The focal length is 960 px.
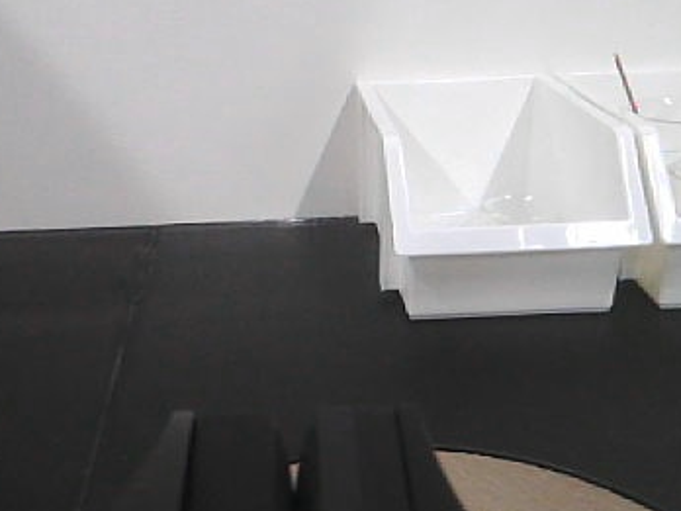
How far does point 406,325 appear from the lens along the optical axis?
2.004 ft

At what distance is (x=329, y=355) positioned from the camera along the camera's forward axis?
576mm

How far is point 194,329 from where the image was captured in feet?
2.011

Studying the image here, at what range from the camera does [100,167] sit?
30.81 inches

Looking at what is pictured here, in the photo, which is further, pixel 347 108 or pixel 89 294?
pixel 347 108

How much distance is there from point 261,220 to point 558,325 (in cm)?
28.9

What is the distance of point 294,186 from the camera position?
2.632 feet

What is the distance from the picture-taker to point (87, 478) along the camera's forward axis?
0.462 metres

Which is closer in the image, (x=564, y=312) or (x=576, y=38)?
(x=564, y=312)

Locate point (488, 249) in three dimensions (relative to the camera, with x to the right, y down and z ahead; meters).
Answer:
(0.087, -0.004, 0.578)

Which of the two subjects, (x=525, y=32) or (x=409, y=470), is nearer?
(x=409, y=470)

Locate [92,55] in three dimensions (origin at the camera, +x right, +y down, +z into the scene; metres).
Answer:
(-0.195, -0.157, 0.749)

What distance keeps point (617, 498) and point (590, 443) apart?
124 mm

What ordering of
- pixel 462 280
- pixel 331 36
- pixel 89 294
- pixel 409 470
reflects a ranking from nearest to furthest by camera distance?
1. pixel 409 470
2. pixel 462 280
3. pixel 89 294
4. pixel 331 36

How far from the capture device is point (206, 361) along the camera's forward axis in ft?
1.878

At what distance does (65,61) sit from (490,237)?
37.7cm

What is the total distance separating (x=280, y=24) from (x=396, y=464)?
685 millimetres

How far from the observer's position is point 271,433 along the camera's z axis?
0.354 ft

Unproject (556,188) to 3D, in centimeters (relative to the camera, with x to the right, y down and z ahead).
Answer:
(15.6, -4.8, 70.6)

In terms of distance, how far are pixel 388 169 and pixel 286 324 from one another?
11.8 centimetres

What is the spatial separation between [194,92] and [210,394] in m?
0.314

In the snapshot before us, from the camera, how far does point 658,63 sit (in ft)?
2.596

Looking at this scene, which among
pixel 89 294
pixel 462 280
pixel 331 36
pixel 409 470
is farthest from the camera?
pixel 331 36
